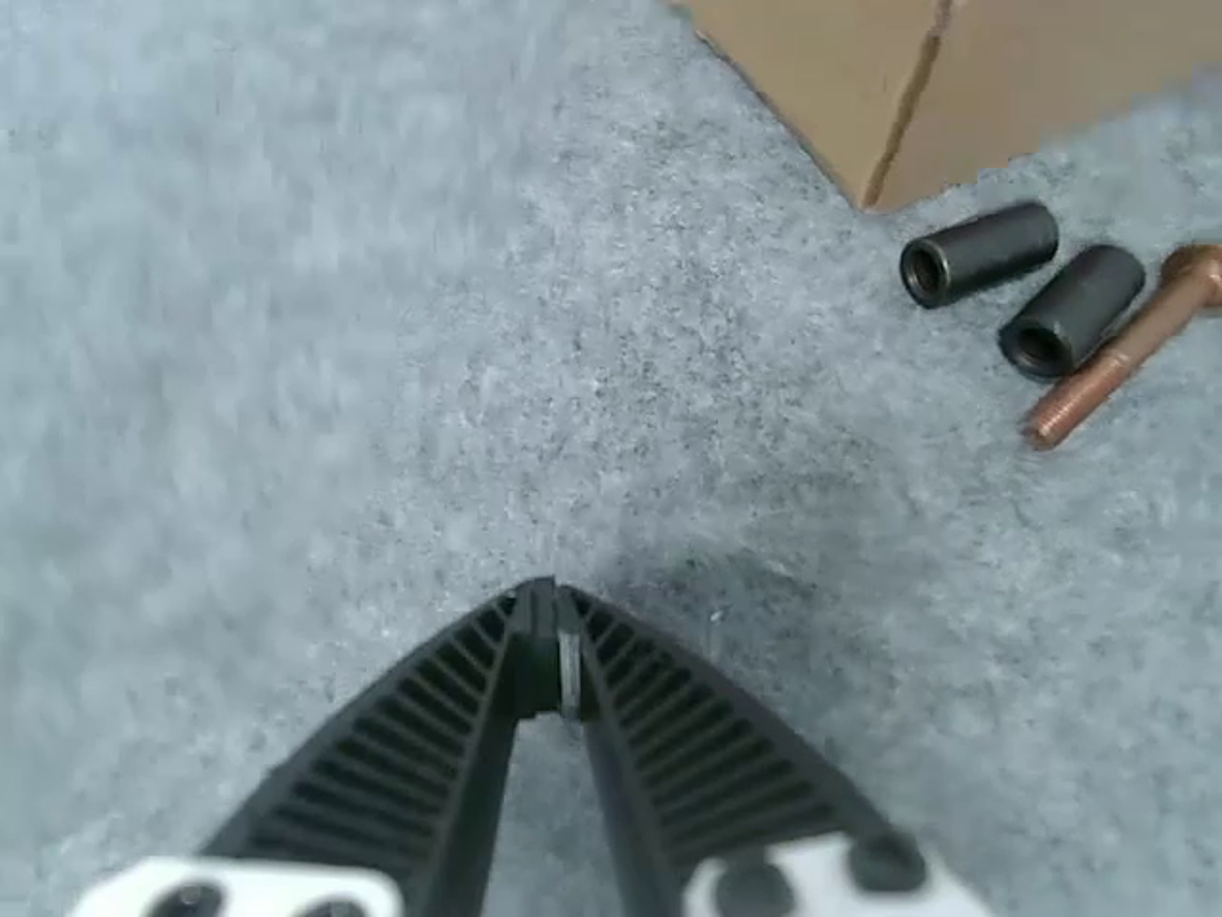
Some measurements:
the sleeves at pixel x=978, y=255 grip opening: 2 centimeters.
